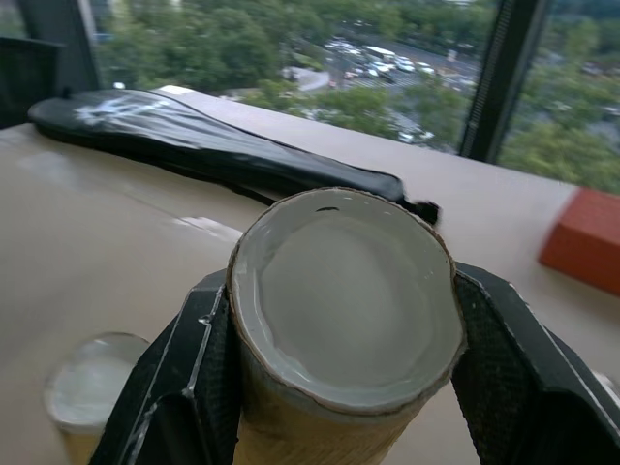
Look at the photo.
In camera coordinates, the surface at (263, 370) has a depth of 6.7 cm.
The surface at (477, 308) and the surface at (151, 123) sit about 60.7 cm from each other.
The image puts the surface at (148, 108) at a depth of 64.9 cm.
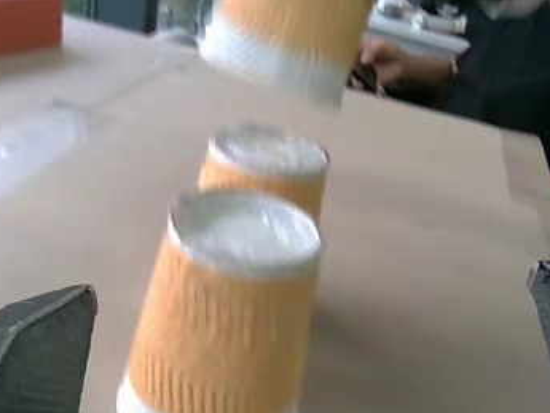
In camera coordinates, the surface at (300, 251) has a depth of 20.6 cm.
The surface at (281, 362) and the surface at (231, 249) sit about 4.5 cm from each other.
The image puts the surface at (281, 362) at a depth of 21.3 cm.
